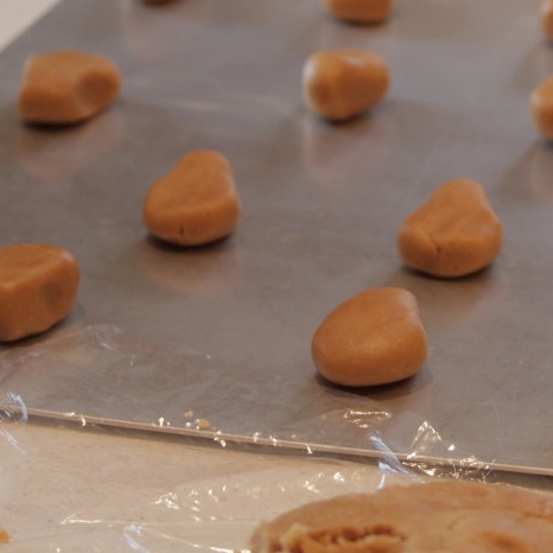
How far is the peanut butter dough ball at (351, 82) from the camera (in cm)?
102.5
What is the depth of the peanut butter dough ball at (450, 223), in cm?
91.5
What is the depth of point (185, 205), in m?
0.93
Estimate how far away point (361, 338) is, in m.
0.85
